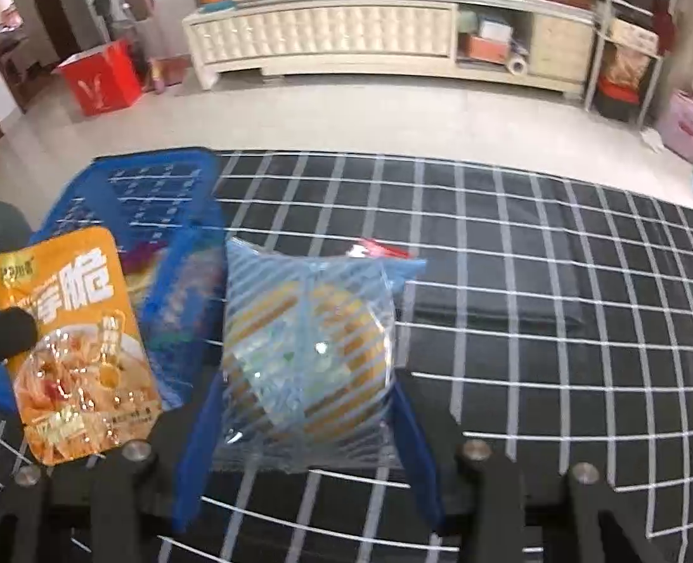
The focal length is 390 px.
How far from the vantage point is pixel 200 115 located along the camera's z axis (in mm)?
1413

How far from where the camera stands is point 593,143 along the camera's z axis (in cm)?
115.1

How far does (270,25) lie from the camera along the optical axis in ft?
4.17

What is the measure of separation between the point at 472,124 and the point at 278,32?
0.83 m

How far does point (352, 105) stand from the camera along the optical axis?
52.29 inches

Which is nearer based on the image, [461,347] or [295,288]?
[295,288]

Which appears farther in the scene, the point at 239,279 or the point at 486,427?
the point at 486,427

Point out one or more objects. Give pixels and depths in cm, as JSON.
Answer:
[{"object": "gridded cloth", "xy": [588, 289], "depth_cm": 34.3}]

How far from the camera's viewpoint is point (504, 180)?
43.8cm

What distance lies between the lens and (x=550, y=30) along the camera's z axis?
109.9 centimetres

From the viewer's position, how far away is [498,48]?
1228 mm

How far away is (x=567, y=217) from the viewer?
39.8cm

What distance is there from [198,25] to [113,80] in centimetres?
53.3

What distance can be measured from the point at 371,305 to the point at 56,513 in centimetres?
10.0

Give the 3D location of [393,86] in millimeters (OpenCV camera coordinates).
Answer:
(201, -767, 1399)

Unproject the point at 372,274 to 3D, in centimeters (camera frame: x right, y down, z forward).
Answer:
(0.8, -0.2, 11.8)

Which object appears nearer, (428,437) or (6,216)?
(428,437)
